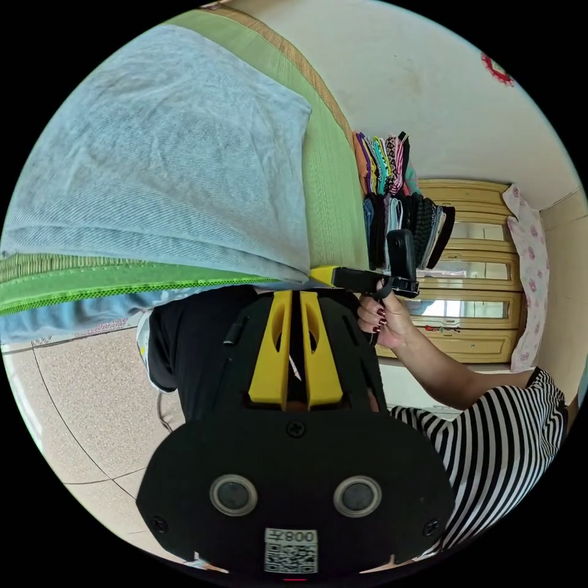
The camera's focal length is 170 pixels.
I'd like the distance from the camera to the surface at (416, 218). The depth of the surface at (416, 218) is 57.4 centimetres.
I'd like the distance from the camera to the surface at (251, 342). The depth of the surface at (251, 342) is 8.3 centimetres.
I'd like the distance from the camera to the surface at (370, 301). The depth of the surface at (370, 301) is 22.0 centimetres.
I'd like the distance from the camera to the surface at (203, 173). The depth of the surface at (203, 173) is 7.7 centimetres.
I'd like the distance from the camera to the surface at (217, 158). The depth of the surface at (217, 158) is 8.2 centimetres.
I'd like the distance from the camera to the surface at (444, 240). The depth of the surface at (444, 240) is 55.8 centimetres.
